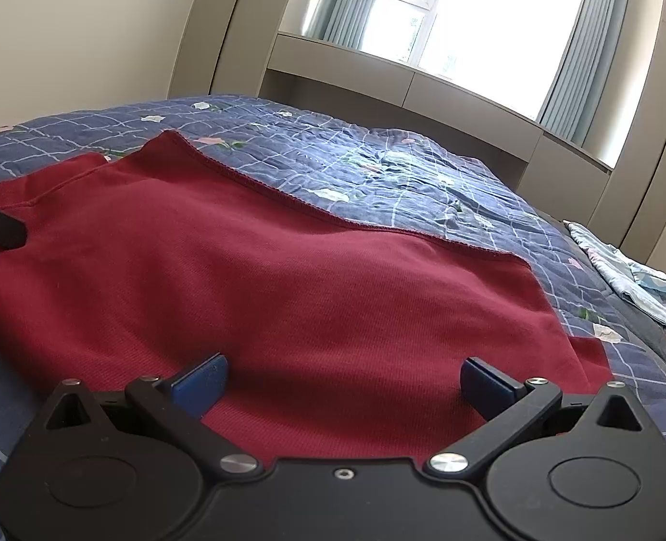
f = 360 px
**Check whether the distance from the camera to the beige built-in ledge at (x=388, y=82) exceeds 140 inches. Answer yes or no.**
No.

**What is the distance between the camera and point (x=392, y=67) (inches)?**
About 57.4 inches.

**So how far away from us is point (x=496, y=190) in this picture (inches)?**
About 31.4 inches.

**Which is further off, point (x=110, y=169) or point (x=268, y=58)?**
Point (x=268, y=58).

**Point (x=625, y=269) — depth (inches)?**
About 30.5 inches.

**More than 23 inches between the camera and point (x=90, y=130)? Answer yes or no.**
No.

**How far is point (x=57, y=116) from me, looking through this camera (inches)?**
About 16.8 inches.

